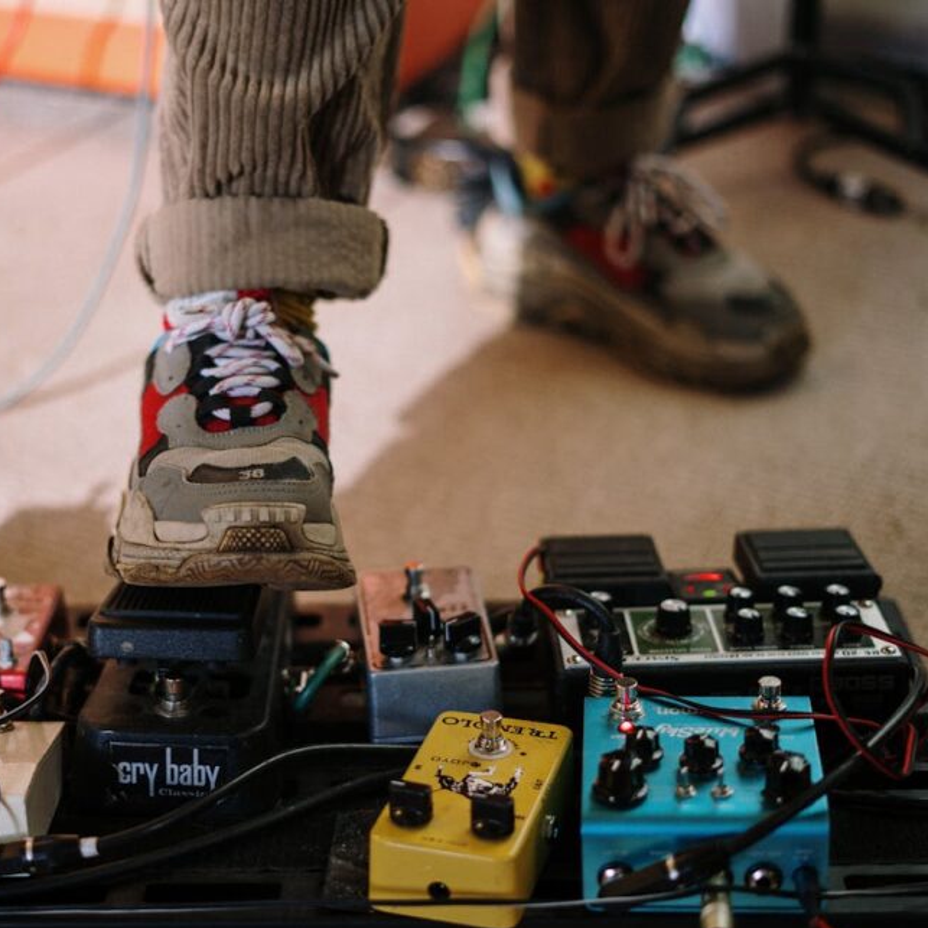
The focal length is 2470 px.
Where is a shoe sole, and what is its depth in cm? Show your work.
Pixel: (641, 328)
Edge pixels: (520, 282), (785, 378)
Apparent size = √((785 − 520)² + (378 − 282)²) = 282 px
True size ≈ 19.5 cm
Distance from the camera = focal length × true size ÷ apparent size = 2470 × 19.5 ÷ 282 = 170.8 cm
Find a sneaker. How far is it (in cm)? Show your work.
Pixel: (641, 273)
Edge pixels: (469, 202), (806, 348)
Apparent size = √((806 − 469)² + (348 − 202)²) = 367 px
True size ≈ 24.9 cm
Distance from the camera = focal length × true size ÷ apparent size = 2470 × 24.9 ÷ 367 = 167.6 cm
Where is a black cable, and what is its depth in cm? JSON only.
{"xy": [155, 855], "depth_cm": 108.2}
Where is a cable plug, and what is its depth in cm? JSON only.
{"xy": [28, 856], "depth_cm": 106.8}
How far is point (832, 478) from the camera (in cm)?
154.2
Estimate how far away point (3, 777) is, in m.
1.094
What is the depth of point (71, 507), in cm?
155.0
